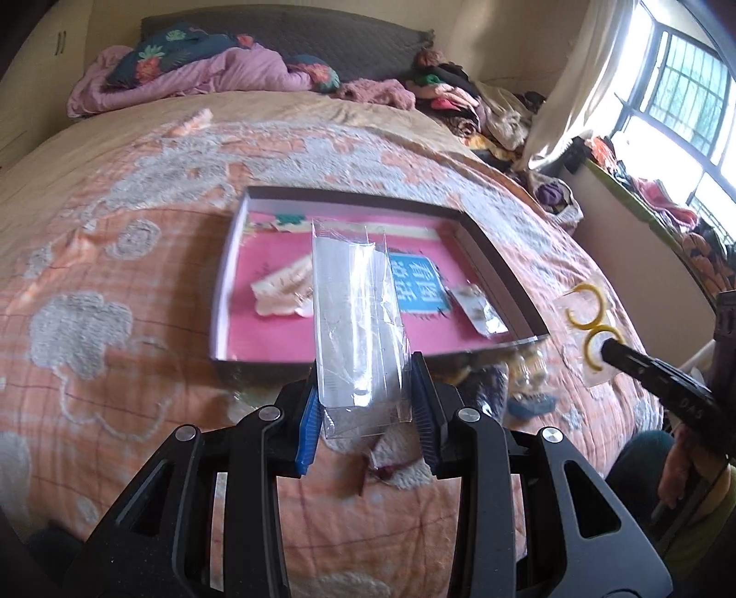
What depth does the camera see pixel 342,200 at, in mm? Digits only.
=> 339
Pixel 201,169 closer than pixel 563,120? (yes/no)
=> yes
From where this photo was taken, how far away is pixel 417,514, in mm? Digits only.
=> 149
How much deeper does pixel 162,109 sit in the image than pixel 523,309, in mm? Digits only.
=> 413
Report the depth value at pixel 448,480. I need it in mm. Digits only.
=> 169
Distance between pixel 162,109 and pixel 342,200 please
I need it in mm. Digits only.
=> 1019
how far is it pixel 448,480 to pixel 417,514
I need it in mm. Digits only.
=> 36
